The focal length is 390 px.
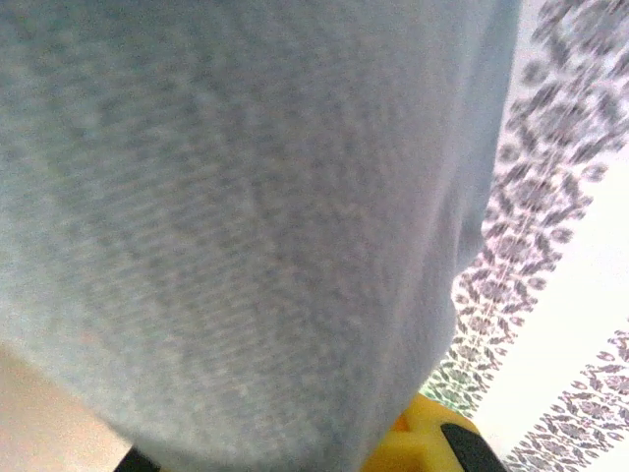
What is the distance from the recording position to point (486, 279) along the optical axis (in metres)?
0.374

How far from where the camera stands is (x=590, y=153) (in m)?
0.255

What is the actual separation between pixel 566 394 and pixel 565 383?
0.86 inches

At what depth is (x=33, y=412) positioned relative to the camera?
0.079m

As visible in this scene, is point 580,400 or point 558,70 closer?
point 558,70

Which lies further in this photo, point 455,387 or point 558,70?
point 455,387

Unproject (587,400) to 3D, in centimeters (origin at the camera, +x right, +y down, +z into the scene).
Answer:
(29.4, 17.0, 40.3)

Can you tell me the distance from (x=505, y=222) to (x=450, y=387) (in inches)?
12.04

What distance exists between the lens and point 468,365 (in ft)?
1.564

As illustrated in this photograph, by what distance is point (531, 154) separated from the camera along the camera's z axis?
27.7 cm

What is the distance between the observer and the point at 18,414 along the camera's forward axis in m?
0.076

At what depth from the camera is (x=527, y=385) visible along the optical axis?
1.444 feet

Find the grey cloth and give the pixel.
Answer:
(246, 216)

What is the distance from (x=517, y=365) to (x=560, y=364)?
0.046m

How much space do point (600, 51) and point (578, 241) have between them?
14.1 centimetres

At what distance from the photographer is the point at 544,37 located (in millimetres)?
229

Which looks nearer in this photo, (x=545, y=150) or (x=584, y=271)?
(x=545, y=150)

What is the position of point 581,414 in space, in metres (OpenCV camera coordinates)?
(0.301, 0.193, 0.421)
